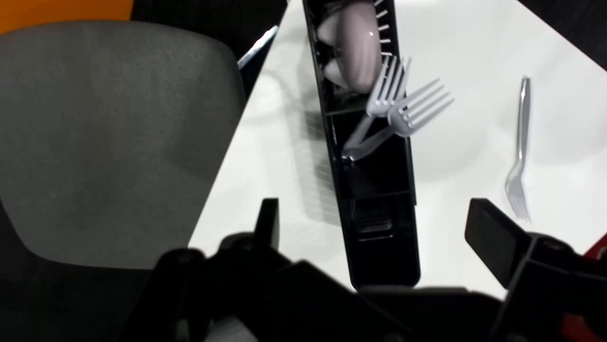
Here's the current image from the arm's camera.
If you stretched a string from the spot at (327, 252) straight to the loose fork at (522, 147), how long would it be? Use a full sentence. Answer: The vector from the spot at (327, 252) to the loose fork at (522, 147) has a length of 0.257 metres.
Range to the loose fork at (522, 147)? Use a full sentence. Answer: The range from the camera to the loose fork at (522, 147) is 0.386 metres.
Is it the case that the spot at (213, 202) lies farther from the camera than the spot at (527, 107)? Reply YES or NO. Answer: YES
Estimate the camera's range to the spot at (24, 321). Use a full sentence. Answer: From the look of it, the spot at (24, 321) is 1.375 metres from the camera.
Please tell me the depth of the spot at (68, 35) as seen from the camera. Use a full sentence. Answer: The spot at (68, 35) is at a depth of 0.611 metres.
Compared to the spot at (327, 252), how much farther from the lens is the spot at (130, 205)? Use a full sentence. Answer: In this image, the spot at (130, 205) is behind the spot at (327, 252) by roughly 0.265 metres.
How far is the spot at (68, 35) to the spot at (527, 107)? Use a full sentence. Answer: The segment joining the spot at (68, 35) and the spot at (527, 107) has a length of 0.715 metres.
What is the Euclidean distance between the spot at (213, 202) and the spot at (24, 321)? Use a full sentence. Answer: In the real scene, the spot at (213, 202) and the spot at (24, 321) are separated by 1.461 metres, point to point.
